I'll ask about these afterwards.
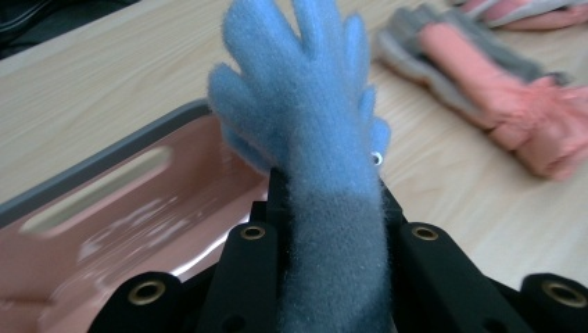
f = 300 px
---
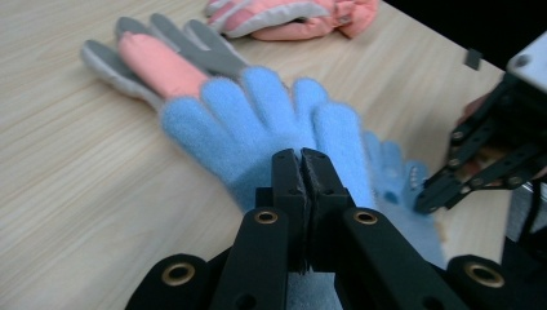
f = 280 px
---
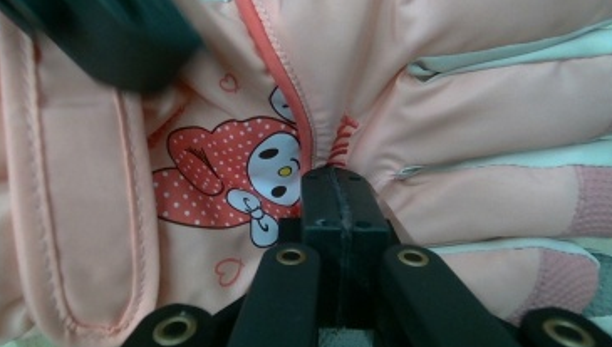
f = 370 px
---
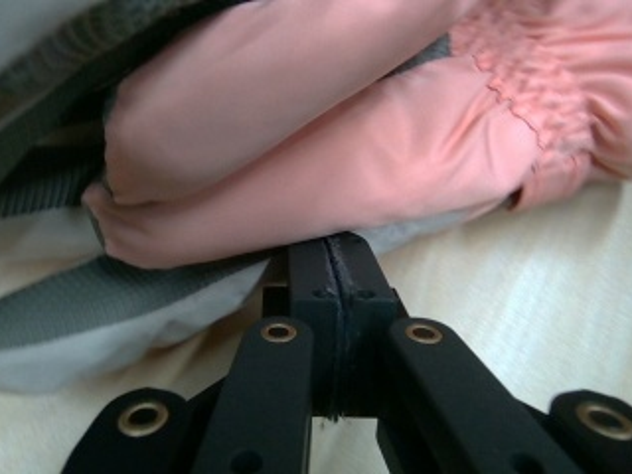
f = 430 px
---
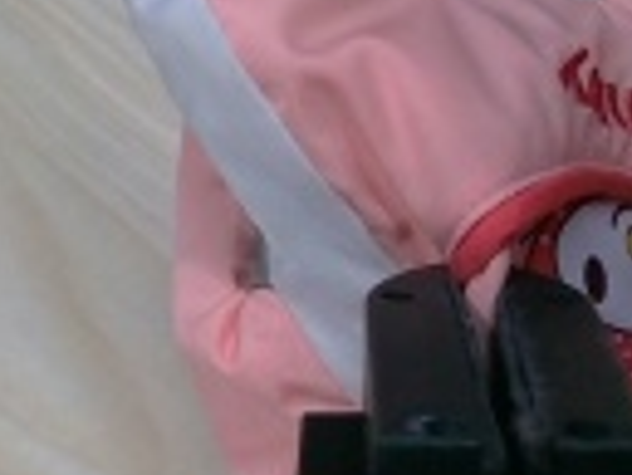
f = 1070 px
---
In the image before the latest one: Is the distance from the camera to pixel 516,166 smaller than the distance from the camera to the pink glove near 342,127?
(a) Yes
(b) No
(b) No
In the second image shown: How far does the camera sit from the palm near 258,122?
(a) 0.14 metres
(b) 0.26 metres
(a) 0.14 metres
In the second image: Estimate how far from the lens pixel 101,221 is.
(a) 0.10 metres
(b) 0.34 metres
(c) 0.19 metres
(c) 0.19 metres
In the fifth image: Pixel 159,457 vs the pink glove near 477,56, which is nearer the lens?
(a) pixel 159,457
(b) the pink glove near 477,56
(b) the pink glove near 477,56
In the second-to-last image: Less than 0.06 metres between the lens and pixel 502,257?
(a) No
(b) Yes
(a) No
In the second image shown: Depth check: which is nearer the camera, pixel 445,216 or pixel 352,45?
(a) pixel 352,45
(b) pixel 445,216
(b) pixel 445,216
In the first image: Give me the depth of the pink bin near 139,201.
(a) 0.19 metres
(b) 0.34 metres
(a) 0.19 metres
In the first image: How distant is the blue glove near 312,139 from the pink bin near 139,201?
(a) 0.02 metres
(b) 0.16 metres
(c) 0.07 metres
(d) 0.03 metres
(b) 0.16 metres
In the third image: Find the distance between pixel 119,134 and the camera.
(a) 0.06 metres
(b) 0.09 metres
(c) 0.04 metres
(b) 0.09 metres
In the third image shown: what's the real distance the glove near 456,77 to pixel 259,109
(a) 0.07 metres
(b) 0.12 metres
(a) 0.07 metres
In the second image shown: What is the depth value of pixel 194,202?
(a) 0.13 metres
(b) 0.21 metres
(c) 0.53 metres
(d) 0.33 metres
(b) 0.21 metres
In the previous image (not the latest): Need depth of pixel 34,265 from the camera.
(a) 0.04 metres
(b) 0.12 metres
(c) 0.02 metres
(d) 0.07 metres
(b) 0.12 metres
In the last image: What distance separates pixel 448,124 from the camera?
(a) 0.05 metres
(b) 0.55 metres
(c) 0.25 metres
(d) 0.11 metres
(d) 0.11 metres
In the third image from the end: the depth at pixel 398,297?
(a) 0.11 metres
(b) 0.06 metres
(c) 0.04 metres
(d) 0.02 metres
(b) 0.06 metres
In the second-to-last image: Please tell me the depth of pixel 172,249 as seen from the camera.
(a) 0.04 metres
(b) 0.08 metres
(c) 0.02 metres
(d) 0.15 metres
(b) 0.08 metres
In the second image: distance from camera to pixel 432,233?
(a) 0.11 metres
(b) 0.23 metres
(b) 0.23 metres
